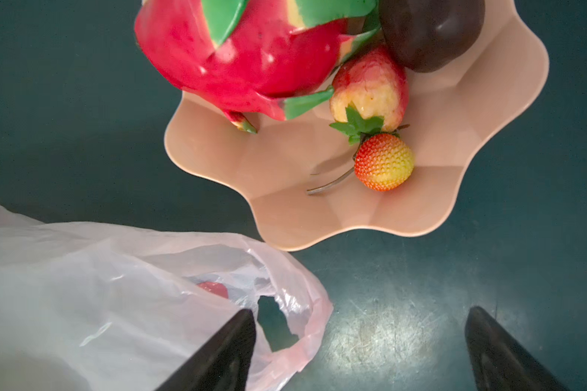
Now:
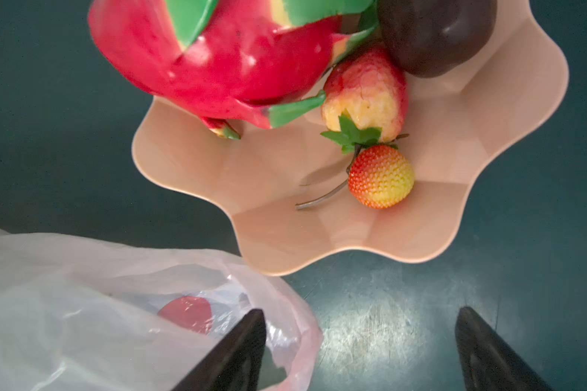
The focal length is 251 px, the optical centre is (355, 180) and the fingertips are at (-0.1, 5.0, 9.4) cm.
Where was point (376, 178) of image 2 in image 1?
[380, 161]
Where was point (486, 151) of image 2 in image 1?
[479, 136]
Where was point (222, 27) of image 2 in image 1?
[247, 29]
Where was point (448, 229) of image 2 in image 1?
[445, 206]
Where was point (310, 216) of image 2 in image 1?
[320, 201]
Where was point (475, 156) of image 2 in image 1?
[470, 141]
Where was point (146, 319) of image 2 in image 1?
[179, 283]
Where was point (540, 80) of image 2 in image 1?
[525, 71]
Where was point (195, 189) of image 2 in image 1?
[217, 176]
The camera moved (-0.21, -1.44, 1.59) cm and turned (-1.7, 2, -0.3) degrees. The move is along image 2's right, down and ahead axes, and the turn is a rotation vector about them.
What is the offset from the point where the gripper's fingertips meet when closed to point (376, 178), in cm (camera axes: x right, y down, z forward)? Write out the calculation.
Same point in image 1: (380, 161)
Lens distortion: small
Corrected for the turn = (380, 161) rotated by (1.7, -2, 0.3) degrees = (371, 154)
Parallax in y = 154 − 178 = -24 px
Pixels from centre = 154 − 180 = -26 px
Depth = (focal length × move down − pixels from centre × move ahead) ÷ parallax = (251 × (-1.44) − (-26) × 1.59) ÷ (-24) = (-361.44 − (-41.34)) ÷ (-24) = -320.1 ÷ (-24) = 13.3 cm
Right of the camera = (x − centre x) × depth ÷ focal length = (376 − 355) × 13.3 ÷ 251 = 1.1 cm
Down from the camera = (y − centre y) × depth ÷ focal length = (178 − 180) × 13.3 ÷ 251 = -0.1 cm
From the fingertips = (right, down, depth) − fingertips = (1.1, -0.1, 13.3) − (-0.1, 5.0, 9.4) = (1.2, -5.1, 3.9) cm
Between the fingers? no
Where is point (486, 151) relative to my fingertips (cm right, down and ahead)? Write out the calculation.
Same point in image 1: (479, 136)
Lens distortion: small
Corrected for the turn = (479, 136) rotated by (1.7, -2, 0.3) degrees = (469, 130)
Parallax in y = 130 − 151 = -21 px
Pixels from centre = 130 − 180 = -50 px
Depth = (focal length × move down − pixels from centre × move ahead) ÷ parallax = (251 × (-1.44) − (-50) × 1.59) ÷ (-21) = (-361.44 − (-79.5)) ÷ (-21) = -281.94 ÷ (-21) = 13.4 cm
Right of the camera = (x − centre x) × depth ÷ focal length = (486 − 355) × 13.4 ÷ 251 = 7.0 cm
Down from the camera = (y − centre y) × depth ÷ focal length = (151 − 180) × 13.4 ÷ 251 = -1.5 cm
From the fingertips = (right, down, depth) − fingertips = (7.0, -1.5, 13.4) − (-0.1, 5.0, 9.4) = (7.1, -6.5, 4.0) cm
Between the fingers? no
